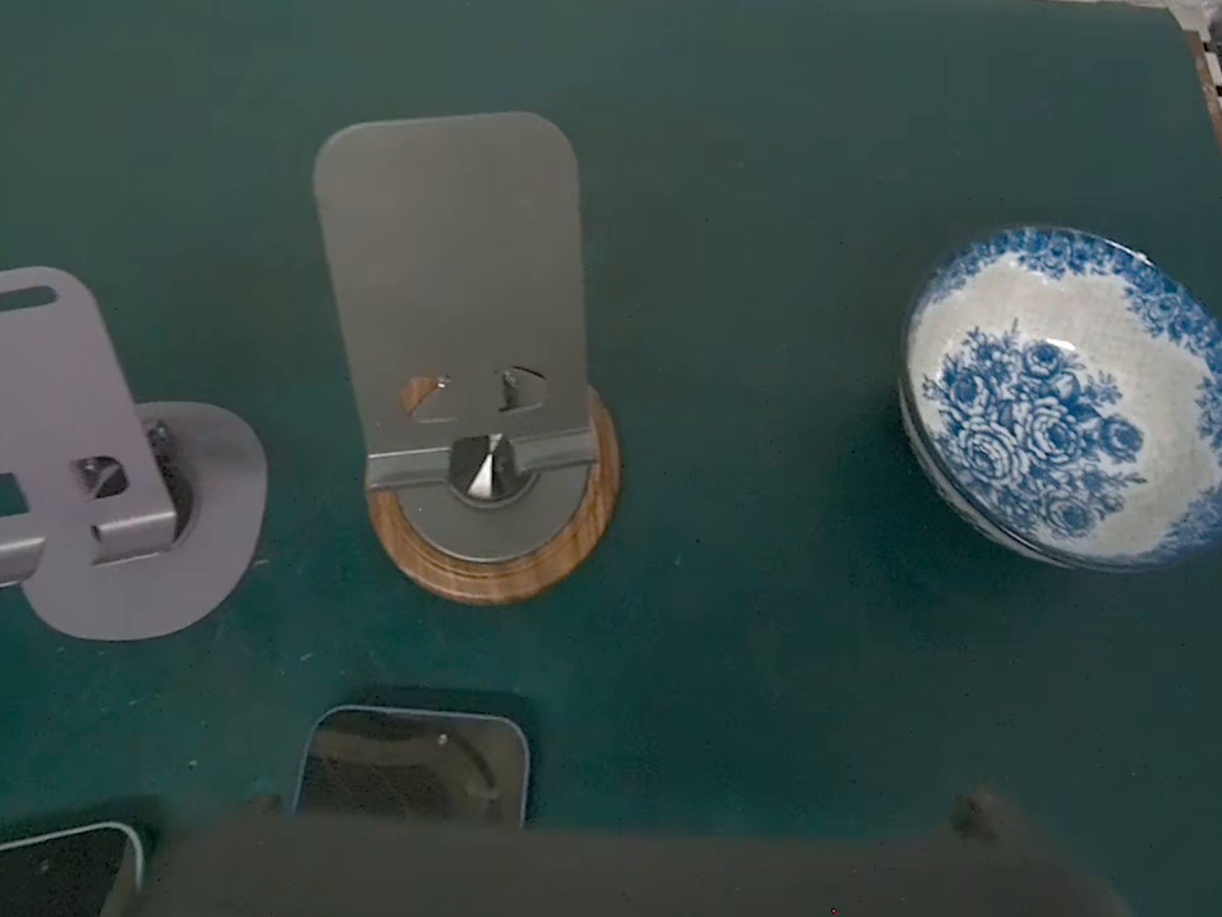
The wood-based stand is approximately 69 millimeters in width.
The wood-based stand near (492, 523) and the black phone near (416, 773) are 78 millimeters apart.
